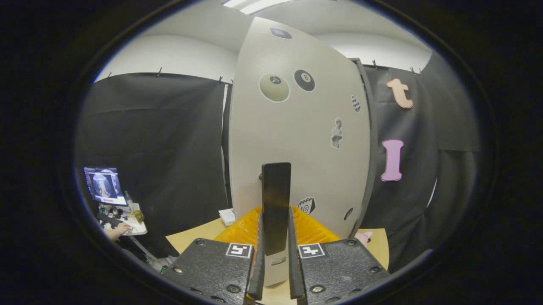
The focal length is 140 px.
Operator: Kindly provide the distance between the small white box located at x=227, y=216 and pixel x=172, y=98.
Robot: The straight-line distance between the small white box located at x=227, y=216 and pixel x=172, y=98 is 1135 mm.
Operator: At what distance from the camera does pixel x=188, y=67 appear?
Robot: Judging by eye, pixel x=188, y=67 is 981 mm from the camera.
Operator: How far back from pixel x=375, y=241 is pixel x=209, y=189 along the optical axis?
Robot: Relative to the camera, pixel x=209, y=189 is deeper than pixel x=375, y=241 by 658 mm.
